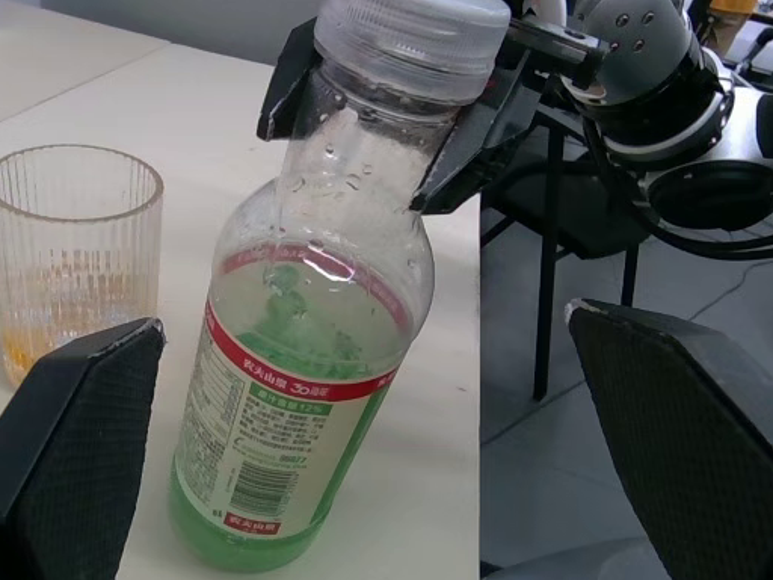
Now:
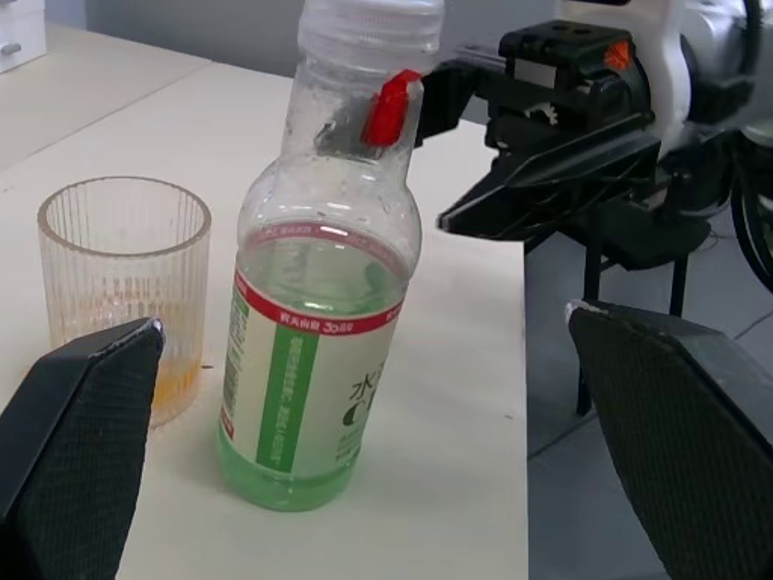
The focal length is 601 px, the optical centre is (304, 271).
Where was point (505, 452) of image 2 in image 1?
[457, 422]
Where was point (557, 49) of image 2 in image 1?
moved
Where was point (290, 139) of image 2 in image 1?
moved
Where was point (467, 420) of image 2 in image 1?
[421, 392]
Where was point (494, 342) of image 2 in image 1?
[448, 317]
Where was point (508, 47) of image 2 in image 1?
moved
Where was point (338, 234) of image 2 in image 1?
moved
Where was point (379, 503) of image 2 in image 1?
hidden
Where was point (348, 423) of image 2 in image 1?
hidden
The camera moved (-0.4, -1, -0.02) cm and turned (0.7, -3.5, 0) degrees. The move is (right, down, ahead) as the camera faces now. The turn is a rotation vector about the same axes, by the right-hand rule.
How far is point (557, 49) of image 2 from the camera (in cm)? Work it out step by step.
In image 1: it moved, so can't triangulate
Depth by eye ≈ 20.3 cm
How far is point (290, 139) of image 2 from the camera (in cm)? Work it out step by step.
In image 1: it moved, so can't triangulate
Depth by eye ≈ 18.6 cm
